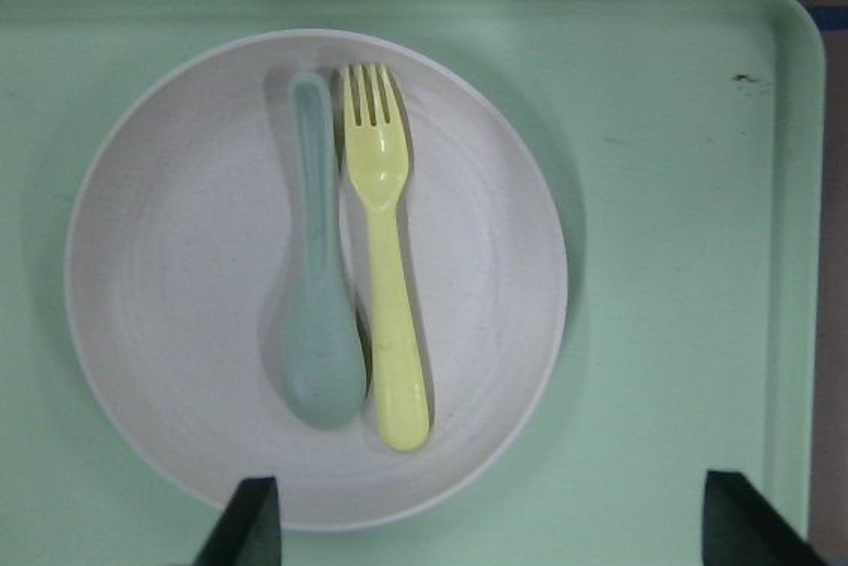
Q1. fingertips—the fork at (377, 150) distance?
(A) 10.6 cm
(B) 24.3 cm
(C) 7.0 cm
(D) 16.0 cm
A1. D

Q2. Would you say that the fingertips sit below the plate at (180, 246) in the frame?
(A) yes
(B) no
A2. A

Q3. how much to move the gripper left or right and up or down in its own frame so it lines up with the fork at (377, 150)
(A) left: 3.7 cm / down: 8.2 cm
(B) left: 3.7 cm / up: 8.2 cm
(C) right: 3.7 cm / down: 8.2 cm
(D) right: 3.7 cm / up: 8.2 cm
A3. B

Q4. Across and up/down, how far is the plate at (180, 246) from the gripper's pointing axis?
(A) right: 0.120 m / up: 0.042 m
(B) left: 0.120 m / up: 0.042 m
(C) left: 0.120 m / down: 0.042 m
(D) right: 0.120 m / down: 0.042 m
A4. B

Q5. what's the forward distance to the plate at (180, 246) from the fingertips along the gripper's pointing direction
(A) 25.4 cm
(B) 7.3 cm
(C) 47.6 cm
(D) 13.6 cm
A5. D

